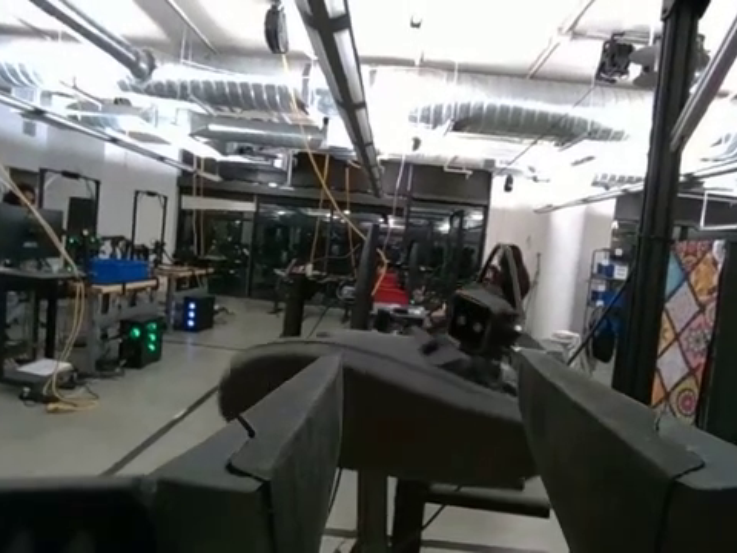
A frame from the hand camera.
How much farther the spot at pixel column 432, row 117 is than the spot at pixel column 283, row 401 from the camera: 455 centimetres.
The photo places the spot at pixel column 478, row 109 at a depth of 455 centimetres.
Of the spot at pixel column 412, row 172 and the spot at pixel column 274, row 74, the one nearer the lens is the spot at pixel column 274, row 74.
The straight-line distance between the spot at pixel column 283, row 401 and the spot at pixel column 220, row 284 is 639 centimetres.
